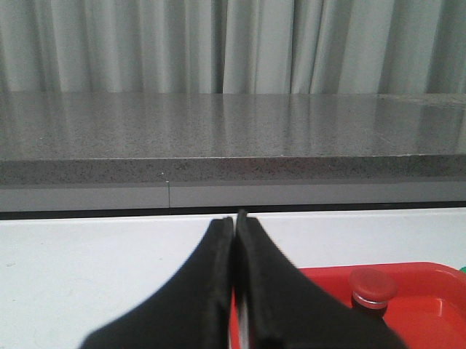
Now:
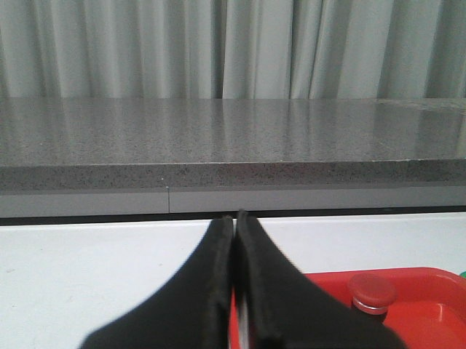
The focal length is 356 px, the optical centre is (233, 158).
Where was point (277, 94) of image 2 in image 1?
[278, 89]
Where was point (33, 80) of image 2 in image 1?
[33, 74]
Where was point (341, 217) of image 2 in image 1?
[342, 212]
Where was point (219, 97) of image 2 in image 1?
[219, 92]
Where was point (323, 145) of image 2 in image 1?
[324, 140]
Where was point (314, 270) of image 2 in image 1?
[314, 264]
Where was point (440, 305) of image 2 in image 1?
[439, 300]
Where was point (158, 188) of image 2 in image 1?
[158, 183]
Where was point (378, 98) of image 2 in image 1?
[378, 93]
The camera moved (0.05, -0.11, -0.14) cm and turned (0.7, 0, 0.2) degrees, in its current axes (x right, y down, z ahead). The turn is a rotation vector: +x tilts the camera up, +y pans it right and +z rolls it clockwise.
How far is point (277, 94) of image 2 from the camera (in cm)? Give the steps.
In image 1: (278, 89)
Lens distortion: small
With the camera's turn undone = (278, 89) rotated by (-0.7, 0, -0.2) degrees = (278, 93)
Disparity in x = 278 - 277 = 1 px, too small to triangulate
Depth by eye ≈ 105.3 cm
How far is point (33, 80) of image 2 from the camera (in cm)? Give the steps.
In image 1: (33, 74)
Lens distortion: small
With the camera's turn undone = (33, 74) rotated by (-0.7, 0, -0.2) degrees = (33, 79)
Disparity in y = 79 - 80 = -1 px, too small to triangulate
Depth by eye ≈ 104.0 cm
